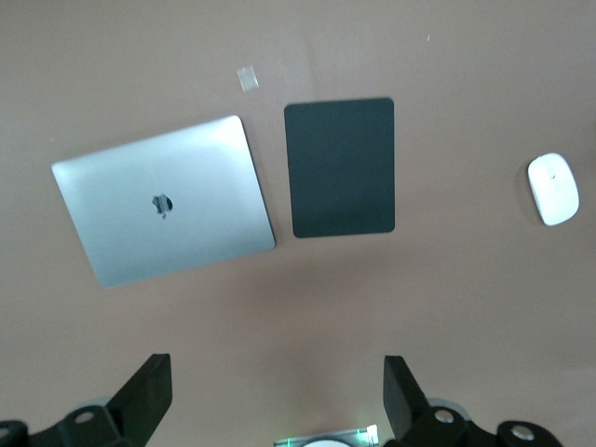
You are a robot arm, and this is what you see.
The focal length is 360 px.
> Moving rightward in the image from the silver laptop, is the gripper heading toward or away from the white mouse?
toward
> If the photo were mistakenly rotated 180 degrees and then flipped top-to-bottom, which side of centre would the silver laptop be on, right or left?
right
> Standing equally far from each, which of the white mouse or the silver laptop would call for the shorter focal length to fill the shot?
the silver laptop
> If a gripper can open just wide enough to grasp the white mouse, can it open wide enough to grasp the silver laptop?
no
